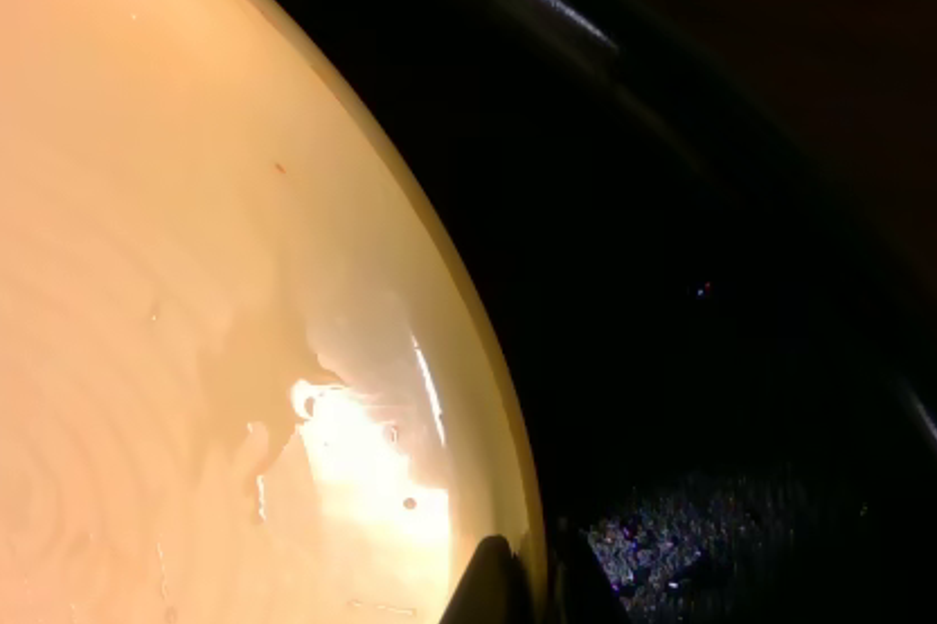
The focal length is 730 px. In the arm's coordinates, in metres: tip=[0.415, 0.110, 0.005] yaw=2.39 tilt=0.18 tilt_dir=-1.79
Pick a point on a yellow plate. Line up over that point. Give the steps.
Yellow plate: at (68, 327)
Where the gripper would land: (518, 556)
Offset right in the picture ≈ -0.064 m
Offset up in the picture ≈ 0.030 m
Picture right, in the arm's axes = (cos(yaw), sin(yaw)) = (cos(2.39), sin(2.39)) = (-0.731, 0.683)
Picture up, in the arm's axes = (-sin(yaw), cos(yaw)) = (-0.683, -0.731)
Move = offset right × picture right + offset up × picture up = -0.064 × (-0.731, 0.683) + 0.030 × (-0.683, -0.731) = (0.026, -0.066) m
New position = tip + move = (0.415, 0.110) + (0.026, -0.066) = (0.441, 0.044) m
Distance to move = √(0.026² + (-0.066)²) = 0.071 m
Lined up before the move (within 0.02 m)? 0.071 ≥ 0.02, so no
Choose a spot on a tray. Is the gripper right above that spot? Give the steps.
Tray: at (769, 372)
Where the gripper would land: (518, 556)
Offset right in the picture ≈ 0.032 m
Offset up in the picture ≈ 0.027 m
Picture right, in the arm's axes = (cos(yaw), sin(yaw)) = (cos(2.39), sin(2.39)) = (-0.731, 0.683)
Picture up, in the arm's axes = (-sin(yaw), cos(yaw)) = (-0.683, -0.731)
Move = offset right × picture right + offset up × picture up = 0.032 × (-0.731, 0.683) + 0.027 × (-0.683, -0.731) = (-0.042, 0.002) m
New position = tip + move = (0.415, 0.110) + (-0.042, 0.002) = (0.373, 0.112) m
Distance to move = √((-0.042)² + 0.002²) = 0.042 m
Lined up (within 0.02 m)? 0.042 ≥ 0.02, so no
